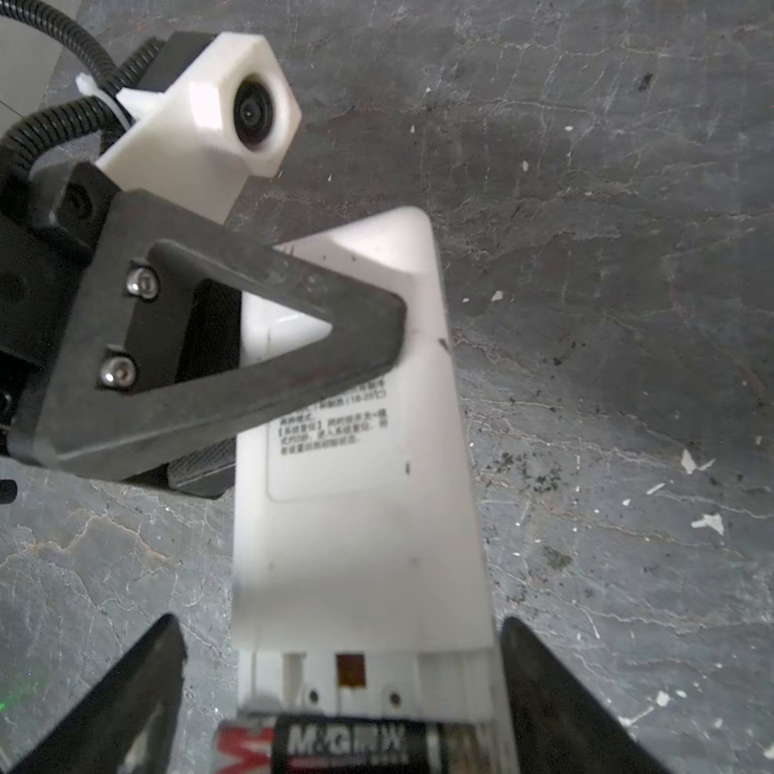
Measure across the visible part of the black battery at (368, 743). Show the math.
Actual span ~ 4.8 cm
Endpoints: (215, 743), (487, 743)
Span in the image = 487 - 215 = 272 px
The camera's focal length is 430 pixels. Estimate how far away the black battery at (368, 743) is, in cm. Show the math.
Depth = focal length * actual span / span in the image = 430 * 4.8 / 272 = 7.6 cm
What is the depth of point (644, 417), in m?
0.200
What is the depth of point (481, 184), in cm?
24.5
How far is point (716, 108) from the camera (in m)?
0.207
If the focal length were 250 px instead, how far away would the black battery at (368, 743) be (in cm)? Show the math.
Depth = focal length * actual span / span in the image = 250 * 4.8 / 272 = 4.4 cm
